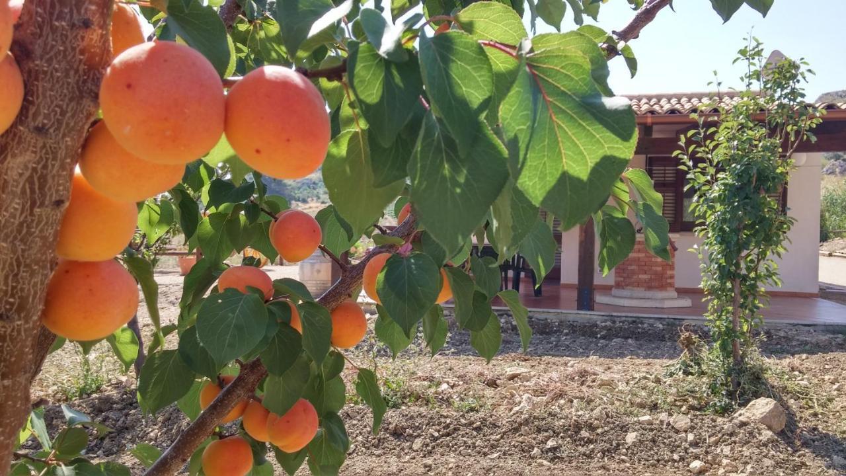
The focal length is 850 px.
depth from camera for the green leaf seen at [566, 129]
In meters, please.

0.332 m

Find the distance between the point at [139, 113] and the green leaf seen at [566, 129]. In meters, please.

0.166 m

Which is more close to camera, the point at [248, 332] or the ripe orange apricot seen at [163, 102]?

the ripe orange apricot seen at [163, 102]

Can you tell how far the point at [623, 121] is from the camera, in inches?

13.0 in

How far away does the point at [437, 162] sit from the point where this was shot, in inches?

13.2 in

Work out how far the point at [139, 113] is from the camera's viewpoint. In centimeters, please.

32.6 cm

